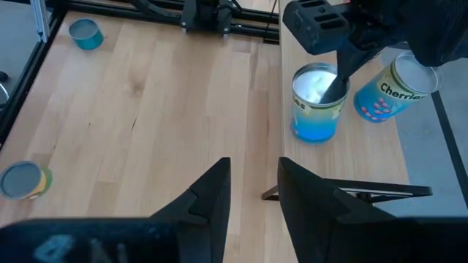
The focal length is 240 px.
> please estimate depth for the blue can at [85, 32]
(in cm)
around 53.6 centimetres
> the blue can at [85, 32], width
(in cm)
around 5.9 centimetres
